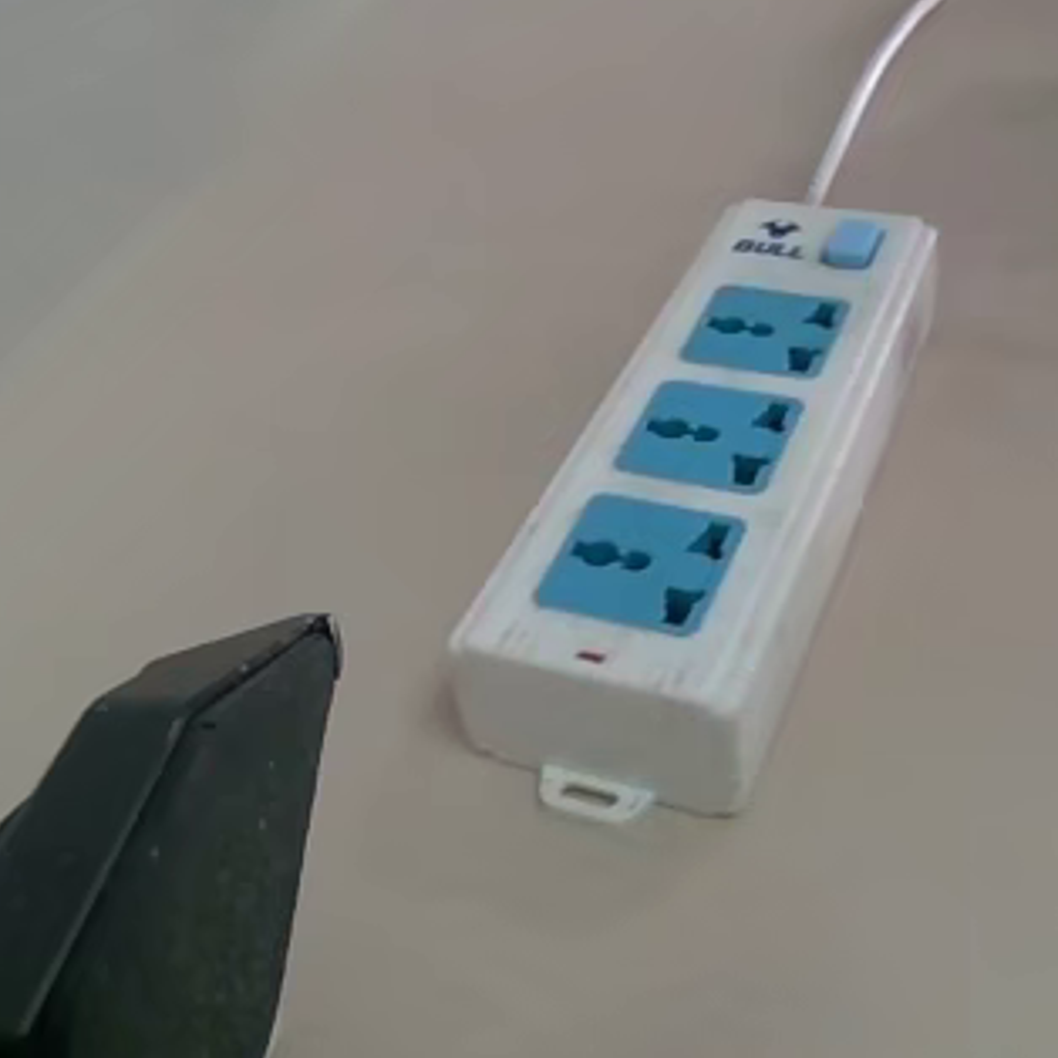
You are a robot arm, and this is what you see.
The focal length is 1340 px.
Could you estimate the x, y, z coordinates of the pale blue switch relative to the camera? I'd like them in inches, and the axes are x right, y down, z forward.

1.9, -3.0, 12.5

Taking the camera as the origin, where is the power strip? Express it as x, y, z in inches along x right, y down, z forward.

-0.2, 0.6, 9.4

